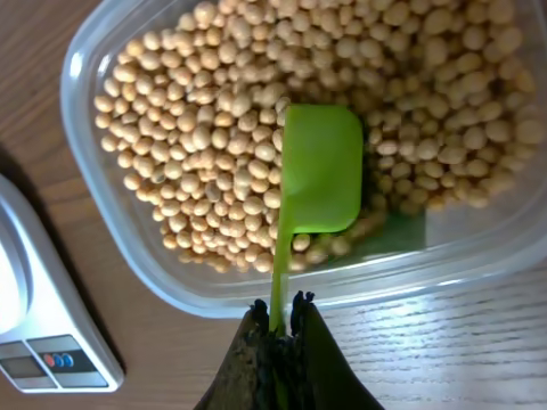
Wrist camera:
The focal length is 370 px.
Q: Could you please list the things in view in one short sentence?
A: There is a clear plastic container of round tan beans, a green utensil held by a dark gripper, and a white and grey device with buttons on a wooden surface.
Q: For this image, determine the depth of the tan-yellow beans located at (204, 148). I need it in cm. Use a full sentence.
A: The estimated depth of the tan-yellow beans located at (204, 148) from the camera is 13.3 centimeters.
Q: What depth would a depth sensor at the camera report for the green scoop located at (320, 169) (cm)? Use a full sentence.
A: The green scoop located at (320, 169) appears at a camera distance of 11.1 centimeters.
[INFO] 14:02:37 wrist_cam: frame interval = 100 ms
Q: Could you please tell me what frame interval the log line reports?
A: 100 ms
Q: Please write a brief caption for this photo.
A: Gripper dipping a green utensil into beans
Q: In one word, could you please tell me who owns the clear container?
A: Unknown
